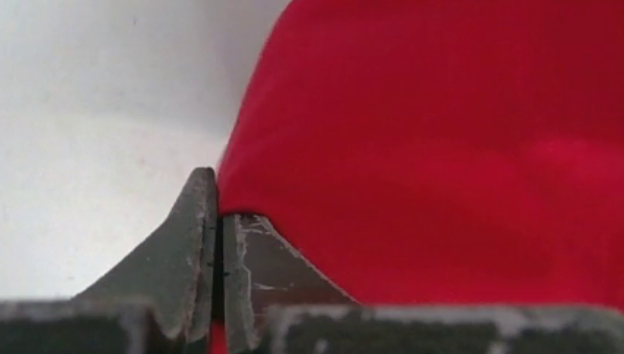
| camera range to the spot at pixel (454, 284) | 12 inches |
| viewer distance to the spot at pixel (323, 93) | 12 inches |
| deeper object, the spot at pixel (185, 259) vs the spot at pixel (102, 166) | the spot at pixel (102, 166) |
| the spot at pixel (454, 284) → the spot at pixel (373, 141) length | 3 inches |
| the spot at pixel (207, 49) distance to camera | 12 inches |
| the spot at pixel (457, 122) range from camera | 12 inches |
